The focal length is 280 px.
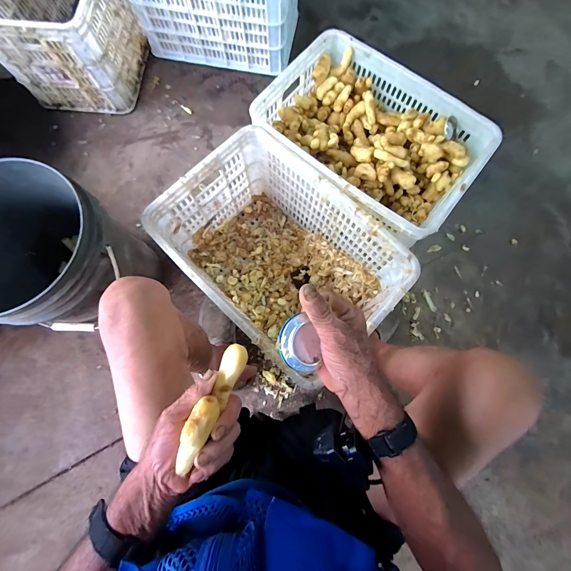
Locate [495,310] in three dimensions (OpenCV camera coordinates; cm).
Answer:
(64.3, 7.6, 84.8)

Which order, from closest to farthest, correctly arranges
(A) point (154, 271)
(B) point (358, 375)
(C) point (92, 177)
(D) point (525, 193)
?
(B) point (358, 375)
(A) point (154, 271)
(C) point (92, 177)
(D) point (525, 193)

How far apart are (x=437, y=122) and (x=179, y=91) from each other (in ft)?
2.937

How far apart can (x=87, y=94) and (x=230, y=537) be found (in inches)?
50.60

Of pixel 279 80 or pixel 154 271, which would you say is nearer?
pixel 279 80

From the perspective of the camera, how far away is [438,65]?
3.454ft

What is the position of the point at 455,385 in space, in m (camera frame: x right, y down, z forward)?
(0.228, 0.134, 0.374)

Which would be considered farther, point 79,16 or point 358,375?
point 79,16

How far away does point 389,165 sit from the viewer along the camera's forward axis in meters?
0.669

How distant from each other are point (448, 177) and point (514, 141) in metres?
0.551

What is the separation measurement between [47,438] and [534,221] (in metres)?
1.632

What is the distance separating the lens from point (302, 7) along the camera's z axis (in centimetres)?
107.4

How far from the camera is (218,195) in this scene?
2.429 ft

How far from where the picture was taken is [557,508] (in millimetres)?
719

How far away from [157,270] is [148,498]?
25.01 inches

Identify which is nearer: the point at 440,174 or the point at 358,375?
the point at 358,375

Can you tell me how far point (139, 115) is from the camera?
1.011 meters

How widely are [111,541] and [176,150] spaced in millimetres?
1024

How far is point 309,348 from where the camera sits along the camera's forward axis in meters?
0.313

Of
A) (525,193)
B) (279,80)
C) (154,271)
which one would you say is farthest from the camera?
(525,193)

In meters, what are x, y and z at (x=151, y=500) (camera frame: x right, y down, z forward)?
(-0.139, 0.223, 0.291)

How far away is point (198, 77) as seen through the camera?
1.033 m

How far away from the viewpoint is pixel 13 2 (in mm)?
874
